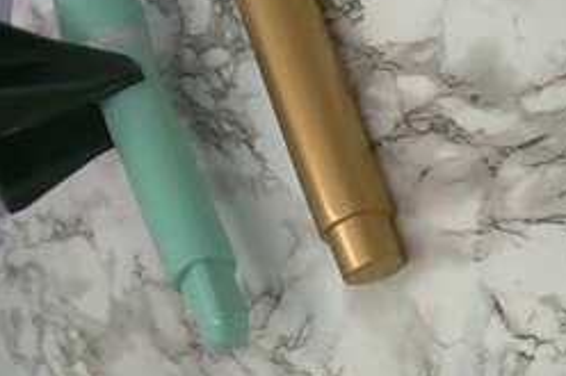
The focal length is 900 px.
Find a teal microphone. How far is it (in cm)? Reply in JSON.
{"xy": [99, 7], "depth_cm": 44.4}
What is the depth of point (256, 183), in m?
0.44
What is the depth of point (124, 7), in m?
0.45
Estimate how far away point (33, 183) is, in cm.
43.6
